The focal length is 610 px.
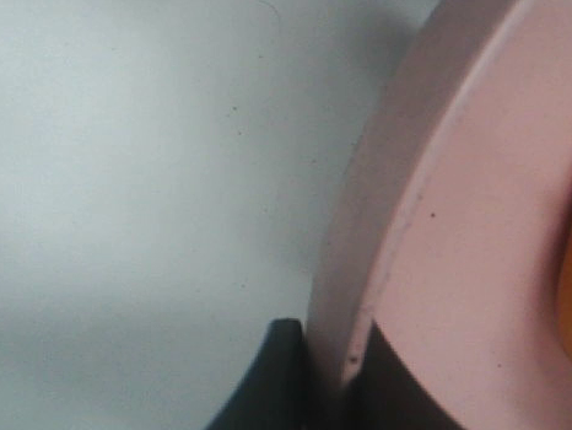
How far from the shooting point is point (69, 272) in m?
0.20

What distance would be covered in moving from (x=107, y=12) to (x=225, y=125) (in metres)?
0.05

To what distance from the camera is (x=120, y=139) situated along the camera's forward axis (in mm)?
194

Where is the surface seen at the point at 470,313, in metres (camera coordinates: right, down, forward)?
(0.042, 0.023, 0.140)

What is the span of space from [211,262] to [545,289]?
11.9 cm

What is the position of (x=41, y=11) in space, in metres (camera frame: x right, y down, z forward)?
(-0.068, -0.056, 0.173)

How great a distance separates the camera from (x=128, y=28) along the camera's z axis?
187 millimetres

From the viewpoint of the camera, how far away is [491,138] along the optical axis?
0.412 feet

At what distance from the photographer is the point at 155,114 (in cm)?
19.9

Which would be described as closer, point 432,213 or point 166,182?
point 432,213

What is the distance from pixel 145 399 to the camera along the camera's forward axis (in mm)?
227

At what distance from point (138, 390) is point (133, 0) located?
0.435 feet

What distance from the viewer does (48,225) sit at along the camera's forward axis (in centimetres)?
18.8

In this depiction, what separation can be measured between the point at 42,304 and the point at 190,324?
54mm

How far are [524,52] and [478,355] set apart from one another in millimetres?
70

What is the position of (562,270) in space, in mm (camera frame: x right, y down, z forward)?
(68, 14, 150)

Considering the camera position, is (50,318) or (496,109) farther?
(50,318)

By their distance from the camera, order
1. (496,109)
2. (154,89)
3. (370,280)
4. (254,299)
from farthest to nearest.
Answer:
(254,299)
(154,89)
(496,109)
(370,280)

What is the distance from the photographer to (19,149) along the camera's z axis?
178 mm

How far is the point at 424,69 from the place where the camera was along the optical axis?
0.09 meters

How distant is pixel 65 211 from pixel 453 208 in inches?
4.71

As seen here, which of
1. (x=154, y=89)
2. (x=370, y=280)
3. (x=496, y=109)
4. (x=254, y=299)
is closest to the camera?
(x=370, y=280)

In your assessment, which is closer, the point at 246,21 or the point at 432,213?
the point at 432,213
